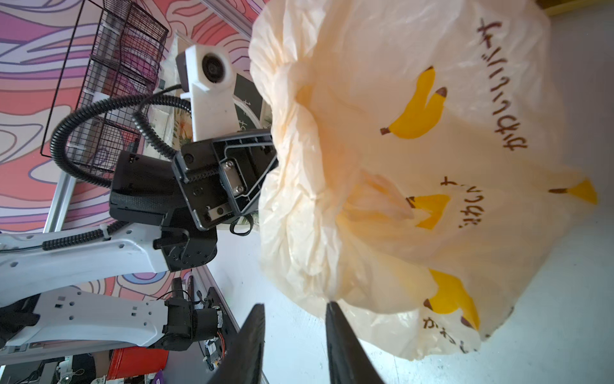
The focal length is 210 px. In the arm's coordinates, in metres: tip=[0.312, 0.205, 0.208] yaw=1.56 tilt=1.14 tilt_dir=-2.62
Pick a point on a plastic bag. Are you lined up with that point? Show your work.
Plastic bag: pixel (393, 61)
Where the gripper would land if lowered vertically: (436, 301)
Gap right in the image ~ 0.059 m (measured in the arm's xy plane; from this camera angle, the point appears left of the landing spot)
Gap up in the image ~ 0.115 m
Image right, in the arm's axes = (cos(yaw), sin(yaw)) = (cos(1.56), sin(1.56)) = (0.011, 1.000)
Image up, in the arm's axes = (-sin(yaw), cos(yaw)) = (-1.000, 0.011)
Move = gap right * image right + gap up * image up = 0.059 * (0.011, 1.000) + 0.115 * (-1.000, 0.011) = (-0.114, 0.060) m
Goal = tip + move = (0.312, 0.205) + (-0.114, 0.060) = (0.198, 0.265) m
Length of the move = sqrt((-0.114)**2 + 0.060**2) = 0.129 m
Lined up (within 0.02 m)? 0.129 >= 0.02, so no
